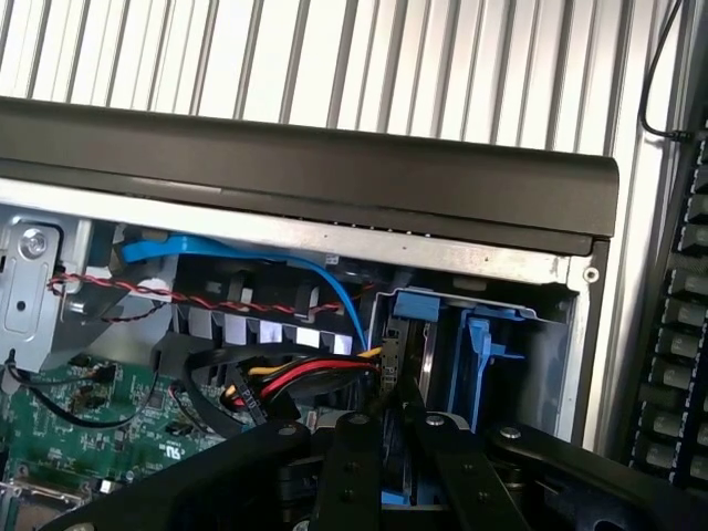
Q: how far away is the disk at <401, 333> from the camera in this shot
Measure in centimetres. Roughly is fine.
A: 17 cm
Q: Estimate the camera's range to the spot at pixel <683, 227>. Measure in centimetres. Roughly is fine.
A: 27 cm
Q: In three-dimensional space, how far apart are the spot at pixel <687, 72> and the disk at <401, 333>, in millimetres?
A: 304 mm
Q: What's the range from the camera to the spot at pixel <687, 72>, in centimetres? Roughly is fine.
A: 30 cm
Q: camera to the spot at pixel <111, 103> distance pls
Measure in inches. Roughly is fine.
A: 15 in
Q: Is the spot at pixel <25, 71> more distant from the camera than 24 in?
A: nope
